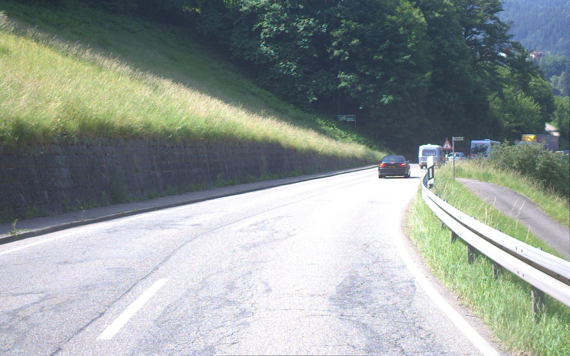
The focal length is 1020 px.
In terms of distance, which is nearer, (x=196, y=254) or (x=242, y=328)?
(x=242, y=328)

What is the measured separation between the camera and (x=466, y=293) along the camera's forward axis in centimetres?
1093

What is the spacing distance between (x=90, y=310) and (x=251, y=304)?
5.27 ft

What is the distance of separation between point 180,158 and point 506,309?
1126 inches

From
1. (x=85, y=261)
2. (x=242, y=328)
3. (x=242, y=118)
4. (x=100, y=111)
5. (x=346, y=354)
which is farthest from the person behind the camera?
(x=242, y=118)

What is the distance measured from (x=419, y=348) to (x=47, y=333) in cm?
320

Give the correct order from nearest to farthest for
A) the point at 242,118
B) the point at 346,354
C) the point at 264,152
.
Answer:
the point at 346,354
the point at 242,118
the point at 264,152

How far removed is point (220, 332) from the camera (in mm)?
8786

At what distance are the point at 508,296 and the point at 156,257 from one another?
22.9ft

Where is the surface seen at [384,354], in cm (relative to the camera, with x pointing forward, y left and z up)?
(777, -78, -137)

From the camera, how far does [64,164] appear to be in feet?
85.0

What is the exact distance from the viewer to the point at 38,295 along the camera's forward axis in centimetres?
1116

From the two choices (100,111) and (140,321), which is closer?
(140,321)

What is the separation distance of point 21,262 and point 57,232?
5.77m

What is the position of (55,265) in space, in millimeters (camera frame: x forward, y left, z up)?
(14194, 3175, -1265)

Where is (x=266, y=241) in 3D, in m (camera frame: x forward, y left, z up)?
(17.54, 0.29, -1.14)

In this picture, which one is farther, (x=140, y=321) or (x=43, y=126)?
(x=43, y=126)

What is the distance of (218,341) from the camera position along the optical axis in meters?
8.41

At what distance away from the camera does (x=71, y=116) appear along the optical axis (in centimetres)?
2708

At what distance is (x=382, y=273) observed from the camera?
12.9 metres

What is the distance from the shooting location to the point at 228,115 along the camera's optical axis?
46.2m

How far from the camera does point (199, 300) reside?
1062cm

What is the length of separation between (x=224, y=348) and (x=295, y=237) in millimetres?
9857
